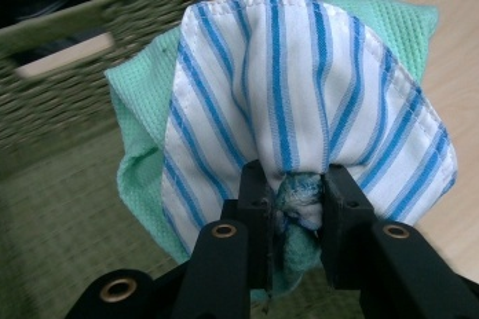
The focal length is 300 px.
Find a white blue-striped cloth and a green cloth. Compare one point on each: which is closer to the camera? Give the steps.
White blue-striped cloth: at (299, 98), depth ≈ 9.1 cm
Green cloth: at (402, 22), depth ≈ 12.3 cm
Depths: 9.1 < 12.3
Closer to the camera: white blue-striped cloth
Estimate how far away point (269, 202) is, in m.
0.083
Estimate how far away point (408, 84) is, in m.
0.104
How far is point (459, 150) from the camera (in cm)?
32.6
